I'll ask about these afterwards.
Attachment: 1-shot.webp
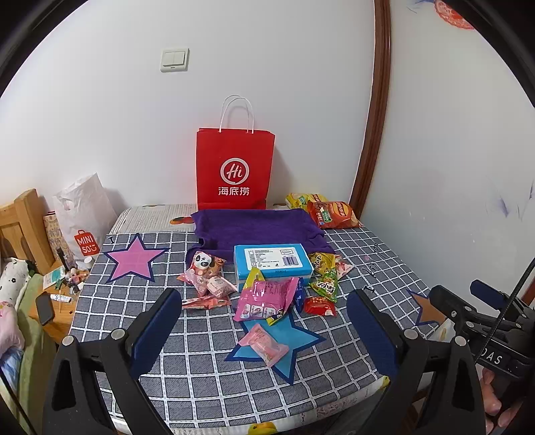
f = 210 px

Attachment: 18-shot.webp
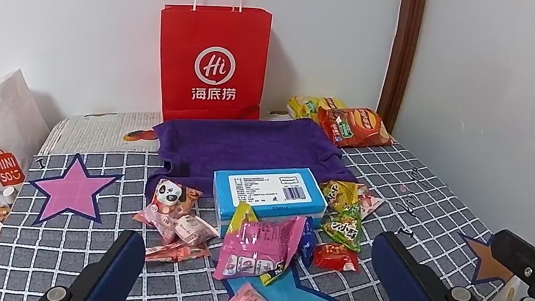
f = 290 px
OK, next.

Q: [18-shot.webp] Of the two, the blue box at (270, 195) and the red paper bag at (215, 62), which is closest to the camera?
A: The blue box
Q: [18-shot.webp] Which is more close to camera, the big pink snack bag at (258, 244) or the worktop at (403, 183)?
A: The big pink snack bag
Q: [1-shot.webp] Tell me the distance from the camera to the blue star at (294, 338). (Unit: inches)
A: ~12.7 inches
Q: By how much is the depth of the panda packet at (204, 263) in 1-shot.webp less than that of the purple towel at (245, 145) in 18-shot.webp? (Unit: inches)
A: 8.7 inches
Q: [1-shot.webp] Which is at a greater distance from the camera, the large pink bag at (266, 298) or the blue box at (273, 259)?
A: The blue box
